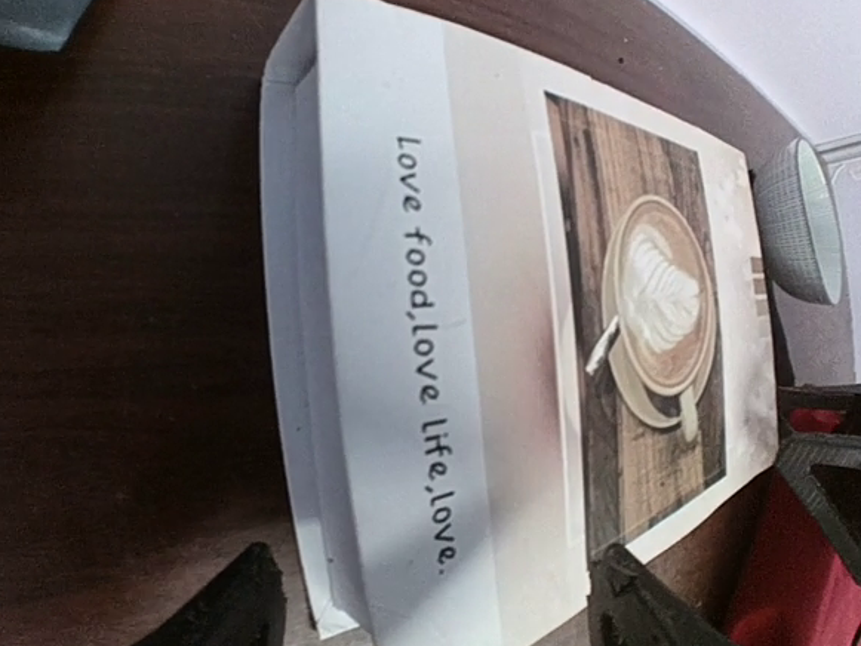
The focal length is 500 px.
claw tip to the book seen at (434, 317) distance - 0.05 metres.
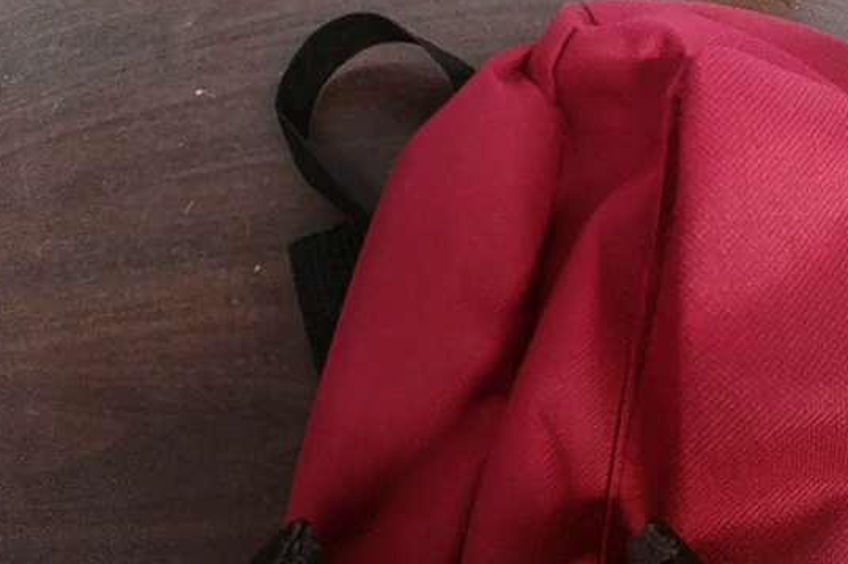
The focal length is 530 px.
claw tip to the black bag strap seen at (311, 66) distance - 0.19 metres.
